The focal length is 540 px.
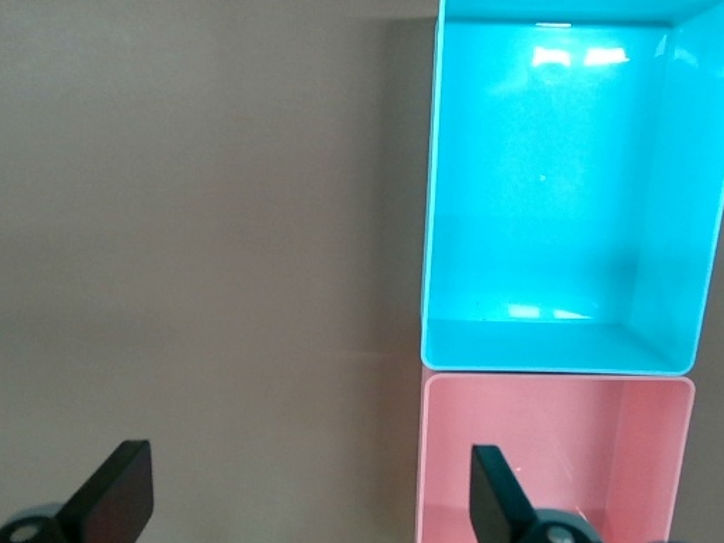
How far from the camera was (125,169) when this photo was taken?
53.8 cm

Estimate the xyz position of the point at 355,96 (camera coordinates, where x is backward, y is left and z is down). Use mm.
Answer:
(-520, 6, -169)

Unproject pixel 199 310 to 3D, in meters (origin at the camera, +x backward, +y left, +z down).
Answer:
(-0.575, 0.172, 0.042)

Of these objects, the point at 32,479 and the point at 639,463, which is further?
the point at 32,479

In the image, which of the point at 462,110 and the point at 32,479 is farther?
the point at 32,479

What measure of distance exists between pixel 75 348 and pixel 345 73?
41.1 cm

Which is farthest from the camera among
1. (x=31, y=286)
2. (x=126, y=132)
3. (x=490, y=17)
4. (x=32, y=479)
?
(x=32, y=479)

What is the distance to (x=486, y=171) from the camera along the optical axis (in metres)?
0.54

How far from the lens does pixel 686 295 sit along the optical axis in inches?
19.05

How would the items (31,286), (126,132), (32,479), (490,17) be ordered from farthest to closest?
(32,479), (31,286), (126,132), (490,17)

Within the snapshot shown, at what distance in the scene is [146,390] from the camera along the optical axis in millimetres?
599

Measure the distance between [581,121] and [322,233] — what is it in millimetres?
277

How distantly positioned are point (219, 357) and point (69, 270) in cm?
18.2

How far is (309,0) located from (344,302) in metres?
0.30

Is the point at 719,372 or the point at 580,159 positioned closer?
the point at 580,159

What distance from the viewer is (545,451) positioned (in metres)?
0.61

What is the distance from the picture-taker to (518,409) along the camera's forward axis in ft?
1.97

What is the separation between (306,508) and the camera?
63.5cm

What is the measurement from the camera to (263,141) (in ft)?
1.74

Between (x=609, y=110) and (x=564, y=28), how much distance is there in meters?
0.09

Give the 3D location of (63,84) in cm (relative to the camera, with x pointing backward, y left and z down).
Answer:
(-51.7, 29.2, -18.3)

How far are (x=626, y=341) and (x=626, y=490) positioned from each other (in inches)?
7.14

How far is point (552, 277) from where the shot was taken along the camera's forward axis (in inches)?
22.22
